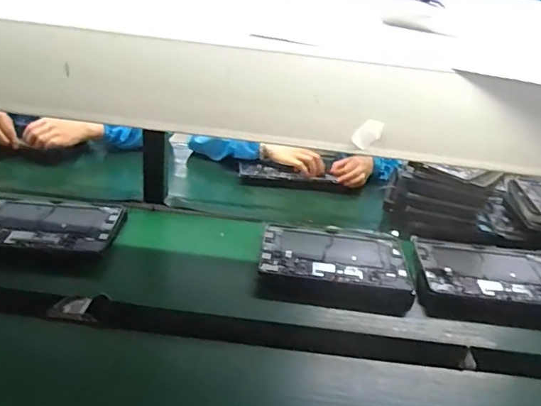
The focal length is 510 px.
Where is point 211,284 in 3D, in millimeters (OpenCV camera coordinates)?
(-98, 135, 852)

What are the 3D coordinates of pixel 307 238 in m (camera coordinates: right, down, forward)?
(0.069, 0.066, 0.954)

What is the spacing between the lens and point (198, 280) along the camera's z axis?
2.780 ft

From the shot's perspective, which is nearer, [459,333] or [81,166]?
[459,333]

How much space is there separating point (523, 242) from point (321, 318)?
0.472m

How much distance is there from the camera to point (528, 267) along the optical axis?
0.943 m

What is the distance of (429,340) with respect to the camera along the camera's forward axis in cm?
77.2

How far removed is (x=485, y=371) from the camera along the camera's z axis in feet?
2.400

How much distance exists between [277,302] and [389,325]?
18.4cm

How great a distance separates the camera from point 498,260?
958 mm

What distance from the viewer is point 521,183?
3.673ft

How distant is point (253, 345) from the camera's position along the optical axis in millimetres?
757

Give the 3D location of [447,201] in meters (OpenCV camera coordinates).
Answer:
(0.358, -0.004, 1.047)

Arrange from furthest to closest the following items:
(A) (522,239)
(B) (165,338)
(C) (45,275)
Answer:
(A) (522,239)
(C) (45,275)
(B) (165,338)

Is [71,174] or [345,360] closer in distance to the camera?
[345,360]

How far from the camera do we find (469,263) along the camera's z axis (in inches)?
36.86

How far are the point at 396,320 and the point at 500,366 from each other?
0.161 meters

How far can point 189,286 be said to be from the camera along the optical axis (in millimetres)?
847

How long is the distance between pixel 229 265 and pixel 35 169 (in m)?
0.638

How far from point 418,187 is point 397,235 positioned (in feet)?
0.367

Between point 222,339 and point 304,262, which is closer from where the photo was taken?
point 222,339

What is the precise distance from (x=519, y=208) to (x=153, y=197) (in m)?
0.738

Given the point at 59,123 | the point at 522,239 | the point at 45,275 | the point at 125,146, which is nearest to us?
the point at 45,275
